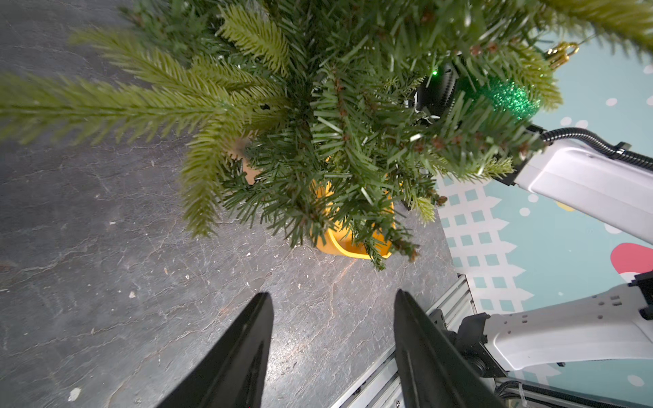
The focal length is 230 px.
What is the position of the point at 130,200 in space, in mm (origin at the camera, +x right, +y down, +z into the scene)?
(-207, 2, 238)

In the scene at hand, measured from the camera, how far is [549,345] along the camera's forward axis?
0.338 metres

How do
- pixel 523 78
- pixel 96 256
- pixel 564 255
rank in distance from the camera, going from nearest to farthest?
pixel 523 78 → pixel 96 256 → pixel 564 255

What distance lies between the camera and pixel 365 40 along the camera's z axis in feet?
0.358

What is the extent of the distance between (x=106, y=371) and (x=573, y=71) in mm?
900

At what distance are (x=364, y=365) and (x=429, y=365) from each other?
1.290 feet

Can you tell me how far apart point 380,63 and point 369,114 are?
2.4cm

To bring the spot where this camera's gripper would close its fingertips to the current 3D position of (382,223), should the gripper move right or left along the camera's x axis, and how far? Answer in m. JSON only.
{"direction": "right", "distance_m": 0.025}

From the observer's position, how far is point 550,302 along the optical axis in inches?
23.43

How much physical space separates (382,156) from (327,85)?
0.049 metres

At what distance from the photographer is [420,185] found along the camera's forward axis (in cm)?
15.2

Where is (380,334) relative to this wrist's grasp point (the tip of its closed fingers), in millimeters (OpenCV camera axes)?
(97, 189, 334)

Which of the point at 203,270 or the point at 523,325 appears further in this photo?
the point at 523,325

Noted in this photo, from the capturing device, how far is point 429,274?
0.607 metres

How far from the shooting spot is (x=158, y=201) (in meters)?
0.254

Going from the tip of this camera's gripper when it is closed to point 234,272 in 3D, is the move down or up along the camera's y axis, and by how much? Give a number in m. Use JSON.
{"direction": "down", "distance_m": 0.037}

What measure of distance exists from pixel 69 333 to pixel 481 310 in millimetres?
907

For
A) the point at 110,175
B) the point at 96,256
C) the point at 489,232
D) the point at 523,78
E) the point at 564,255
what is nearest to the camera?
the point at 523,78

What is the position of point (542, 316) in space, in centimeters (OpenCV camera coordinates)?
(33.8, 17.5, 36.0)

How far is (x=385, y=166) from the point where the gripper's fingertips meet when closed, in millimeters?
85

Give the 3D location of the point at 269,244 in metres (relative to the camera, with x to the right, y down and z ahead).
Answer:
(-0.085, 0.062, 0.327)

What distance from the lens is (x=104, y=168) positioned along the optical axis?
9.12 inches

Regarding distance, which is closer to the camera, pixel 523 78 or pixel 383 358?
pixel 523 78

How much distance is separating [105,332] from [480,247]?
83.0 centimetres

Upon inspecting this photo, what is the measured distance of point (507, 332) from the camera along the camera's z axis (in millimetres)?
380

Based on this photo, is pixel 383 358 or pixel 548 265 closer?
pixel 383 358

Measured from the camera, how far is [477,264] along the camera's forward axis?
71.0cm
